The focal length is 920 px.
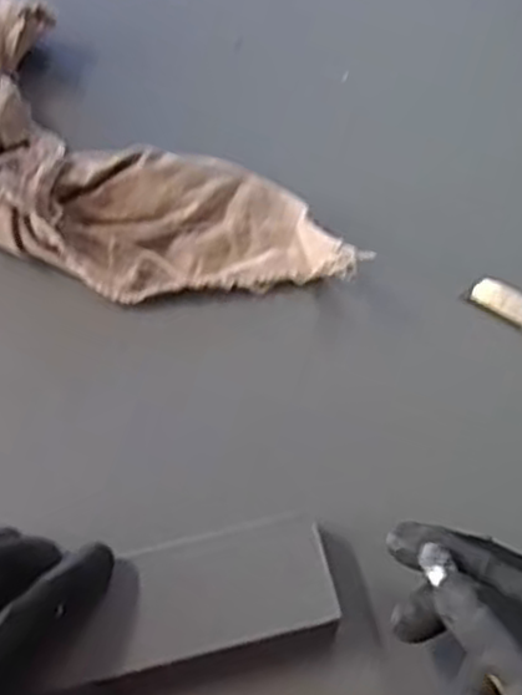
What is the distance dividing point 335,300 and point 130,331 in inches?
4.30

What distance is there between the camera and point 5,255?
19.31 inches

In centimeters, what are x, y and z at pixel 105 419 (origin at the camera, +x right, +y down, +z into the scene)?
(-8.1, 3.7, 47.9)

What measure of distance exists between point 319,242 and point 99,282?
0.389 feet

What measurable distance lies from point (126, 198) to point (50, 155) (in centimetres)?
4.8

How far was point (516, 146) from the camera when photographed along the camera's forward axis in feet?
2.52

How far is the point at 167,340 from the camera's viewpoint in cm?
47.9

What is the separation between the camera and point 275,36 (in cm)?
72.4

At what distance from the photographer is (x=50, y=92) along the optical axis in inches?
21.62

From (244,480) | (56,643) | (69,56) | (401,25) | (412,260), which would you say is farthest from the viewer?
(412,260)

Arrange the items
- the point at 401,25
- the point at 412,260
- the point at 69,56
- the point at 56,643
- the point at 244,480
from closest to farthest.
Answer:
the point at 56,643 < the point at 244,480 < the point at 69,56 < the point at 401,25 < the point at 412,260

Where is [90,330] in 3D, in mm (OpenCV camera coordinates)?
(-89, -9, 482)

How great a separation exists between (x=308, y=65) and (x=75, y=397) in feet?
1.28

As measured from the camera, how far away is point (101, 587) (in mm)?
394

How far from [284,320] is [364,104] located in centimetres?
34.9

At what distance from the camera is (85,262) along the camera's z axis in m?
0.48

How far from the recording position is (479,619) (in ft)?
1.14

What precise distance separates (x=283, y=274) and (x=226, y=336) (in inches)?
1.78

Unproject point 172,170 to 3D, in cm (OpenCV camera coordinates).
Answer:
(-4.8, -9.7, 50.1)

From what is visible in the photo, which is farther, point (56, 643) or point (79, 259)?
point (79, 259)

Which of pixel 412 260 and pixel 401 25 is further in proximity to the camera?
pixel 412 260

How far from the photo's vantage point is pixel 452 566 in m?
0.37
